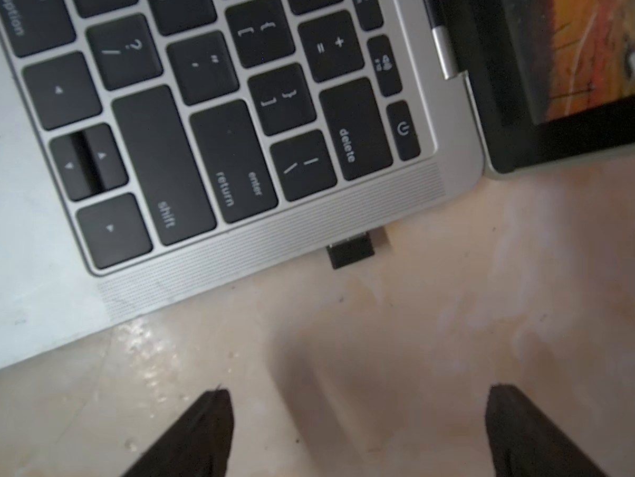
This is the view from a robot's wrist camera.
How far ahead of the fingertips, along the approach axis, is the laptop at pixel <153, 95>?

4.0 centimeters or so.

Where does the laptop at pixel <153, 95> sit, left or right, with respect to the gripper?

I'm going with left.

